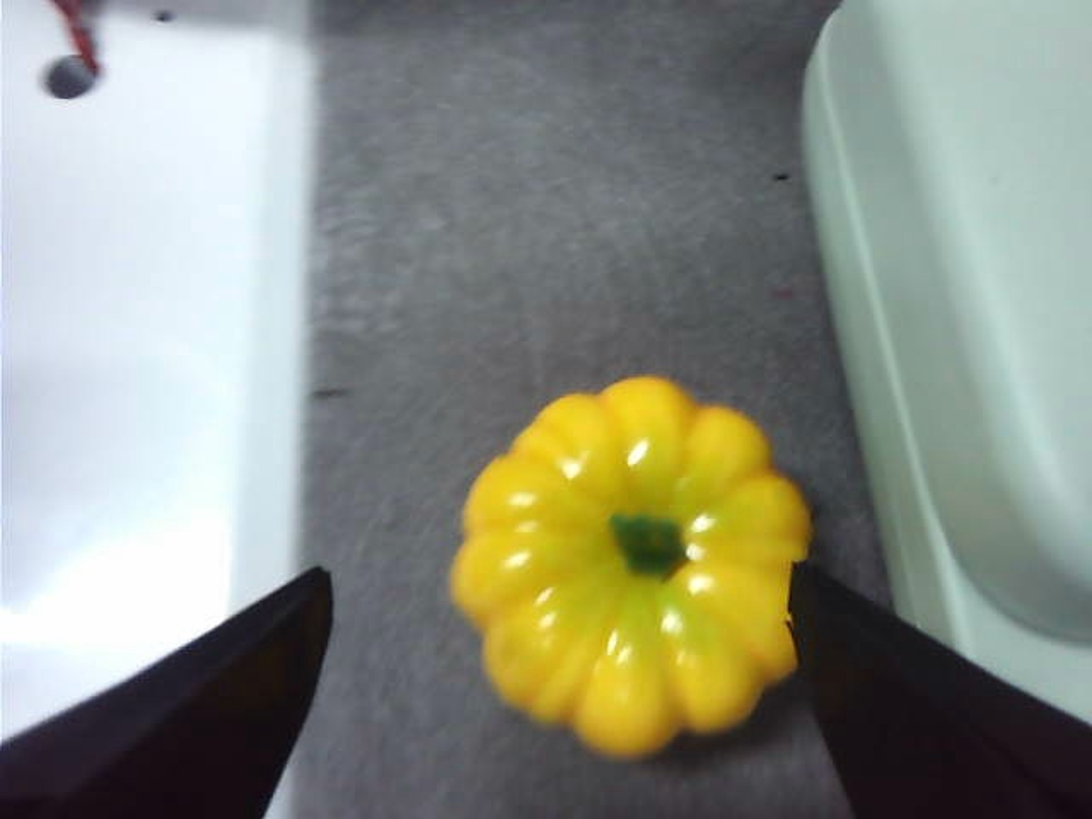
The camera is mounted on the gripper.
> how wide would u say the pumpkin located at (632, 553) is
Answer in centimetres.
That'd be about 7.4 cm.
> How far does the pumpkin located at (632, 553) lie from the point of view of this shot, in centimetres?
I'd estimate 15.6 cm.
